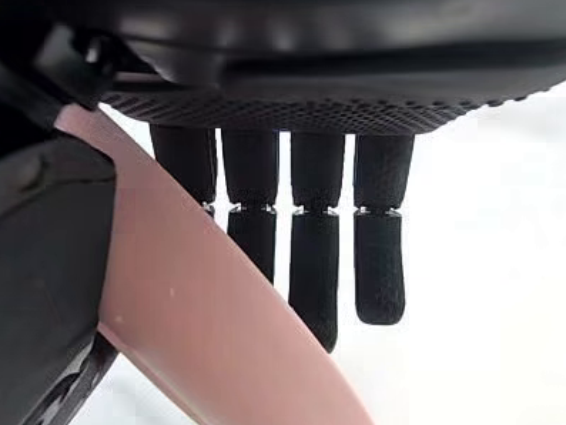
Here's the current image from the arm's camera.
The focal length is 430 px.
Work out how far the spot at [519, 218] is from the camera's viewpoint. Measure in centimetres. Format: JSON Answer: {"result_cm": 38.0}
If I drew a straight line from the spot at [288, 73] to the spot at [429, 69], how long would it be? Measure in centimetres. Format: JSON Answer: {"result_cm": 2.1}
what is distance between the spot at [167, 422] and the spot at [348, 372]
Measure in centimetres. Format: JSON Answer: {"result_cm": 17.8}
How far is the spot at [419, 77] from me, looking through this camera? Measure in centimetres. Format: JSON Answer: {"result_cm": 6.3}
Which is nearer to the camera, would you say: the spot at [429, 69] or the spot at [432, 203]? Format: JSON Answer: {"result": "spot at [429, 69]"}
